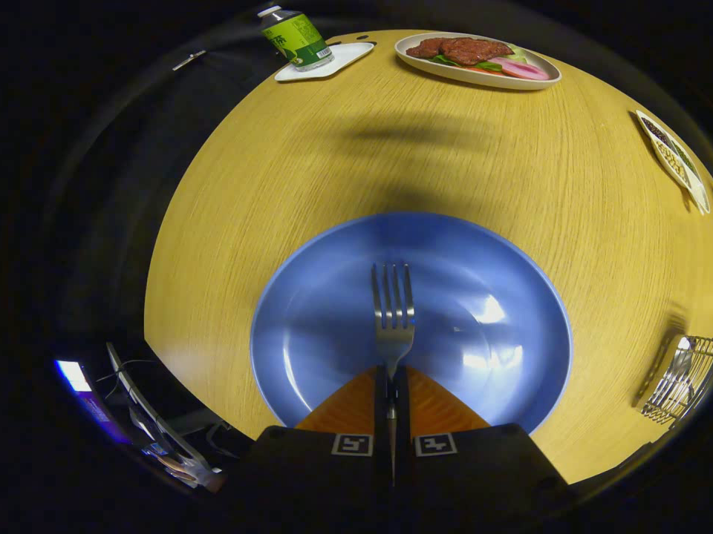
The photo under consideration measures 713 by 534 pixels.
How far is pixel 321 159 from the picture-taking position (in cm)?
19.5

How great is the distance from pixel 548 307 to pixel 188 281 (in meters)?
0.328

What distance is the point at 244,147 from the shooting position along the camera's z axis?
240 mm

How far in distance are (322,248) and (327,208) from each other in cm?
5.2

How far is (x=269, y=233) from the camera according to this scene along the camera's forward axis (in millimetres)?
197

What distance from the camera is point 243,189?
22.1 centimetres

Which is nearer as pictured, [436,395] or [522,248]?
[436,395]

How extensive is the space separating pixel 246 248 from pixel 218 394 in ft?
0.598

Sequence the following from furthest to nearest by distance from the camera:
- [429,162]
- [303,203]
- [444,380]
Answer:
[303,203], [429,162], [444,380]

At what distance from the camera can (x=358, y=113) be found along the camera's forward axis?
0.195 metres

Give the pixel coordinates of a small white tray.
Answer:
(347, 55)

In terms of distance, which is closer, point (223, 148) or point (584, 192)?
point (584, 192)

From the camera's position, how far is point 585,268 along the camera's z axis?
111 mm

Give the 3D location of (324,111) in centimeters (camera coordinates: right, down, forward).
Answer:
(-4.2, -19.2, 21.0)

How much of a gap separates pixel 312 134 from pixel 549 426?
1.180 ft

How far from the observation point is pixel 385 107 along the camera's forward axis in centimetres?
18.7

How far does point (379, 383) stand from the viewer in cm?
11.3

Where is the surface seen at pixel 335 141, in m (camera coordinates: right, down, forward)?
(-0.024, -0.131, 0.195)
